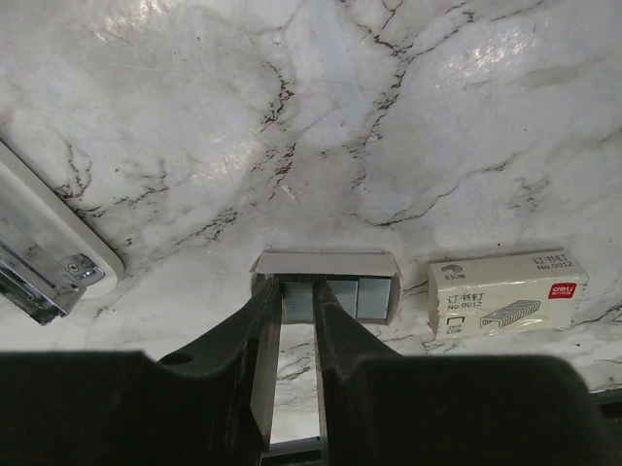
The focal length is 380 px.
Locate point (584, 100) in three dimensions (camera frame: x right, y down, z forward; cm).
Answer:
(8.4, -4.2, 11.6)

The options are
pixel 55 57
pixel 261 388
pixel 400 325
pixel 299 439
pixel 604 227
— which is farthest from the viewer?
pixel 299 439

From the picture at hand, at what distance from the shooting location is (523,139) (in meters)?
0.124

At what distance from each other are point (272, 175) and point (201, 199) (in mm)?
29

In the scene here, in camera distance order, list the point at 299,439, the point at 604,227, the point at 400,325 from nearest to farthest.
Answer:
the point at 604,227
the point at 400,325
the point at 299,439

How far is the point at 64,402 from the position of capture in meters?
0.031

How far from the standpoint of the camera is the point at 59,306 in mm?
134

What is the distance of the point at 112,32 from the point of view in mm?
110

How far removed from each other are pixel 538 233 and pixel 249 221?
11.2cm

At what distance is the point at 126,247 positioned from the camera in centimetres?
15.8

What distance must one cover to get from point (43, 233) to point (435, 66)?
14.6cm

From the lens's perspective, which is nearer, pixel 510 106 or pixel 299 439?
pixel 510 106

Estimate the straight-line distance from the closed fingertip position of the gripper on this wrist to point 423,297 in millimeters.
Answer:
59

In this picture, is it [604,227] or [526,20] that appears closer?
[526,20]

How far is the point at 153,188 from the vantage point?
0.140 metres

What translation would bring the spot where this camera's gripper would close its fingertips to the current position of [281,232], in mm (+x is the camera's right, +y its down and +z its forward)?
(-6, -21, 1)

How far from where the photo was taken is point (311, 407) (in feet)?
0.740

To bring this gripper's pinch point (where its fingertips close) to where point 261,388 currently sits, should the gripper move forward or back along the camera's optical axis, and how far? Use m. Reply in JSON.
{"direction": "back", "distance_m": 0.060}

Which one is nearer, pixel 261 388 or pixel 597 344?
pixel 261 388

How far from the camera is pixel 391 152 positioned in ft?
0.423

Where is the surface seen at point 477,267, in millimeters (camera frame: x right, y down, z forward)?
(64, 12, 147)

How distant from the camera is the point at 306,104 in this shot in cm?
12.0

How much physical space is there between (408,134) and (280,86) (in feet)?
0.144

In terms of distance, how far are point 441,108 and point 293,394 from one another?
0.565ft

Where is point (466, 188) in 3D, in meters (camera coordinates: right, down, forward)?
(0.054, -0.017, 0.136)

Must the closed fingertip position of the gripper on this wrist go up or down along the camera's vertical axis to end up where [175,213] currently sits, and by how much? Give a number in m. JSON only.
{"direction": "up", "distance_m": 0.028}

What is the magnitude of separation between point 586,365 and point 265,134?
196mm
